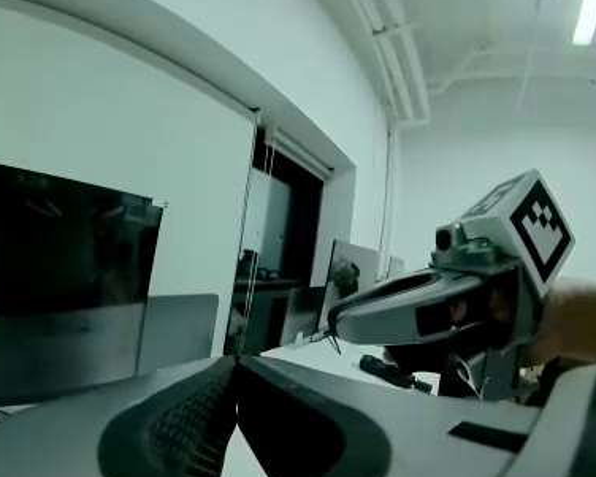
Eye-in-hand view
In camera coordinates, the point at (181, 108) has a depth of 70.9 cm.
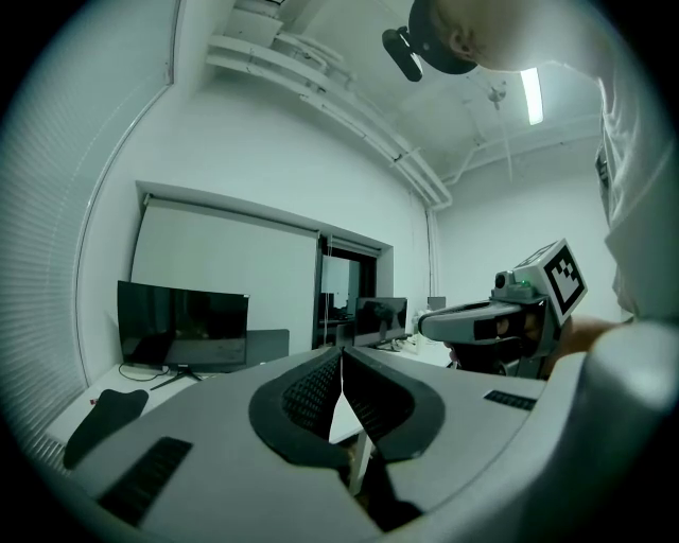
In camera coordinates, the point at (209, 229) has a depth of 88.8 cm.
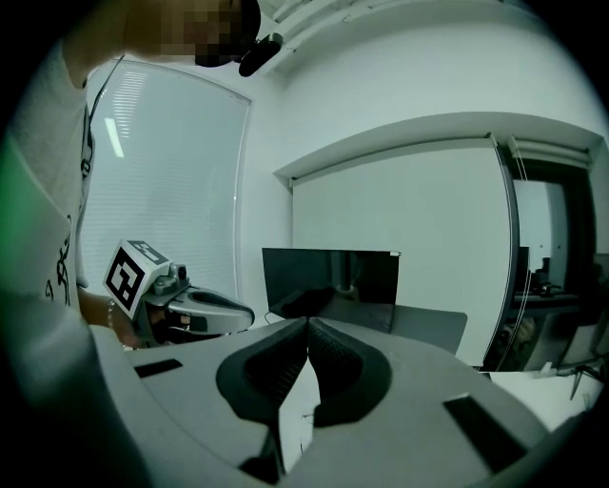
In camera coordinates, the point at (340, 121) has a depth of 68.0 cm.
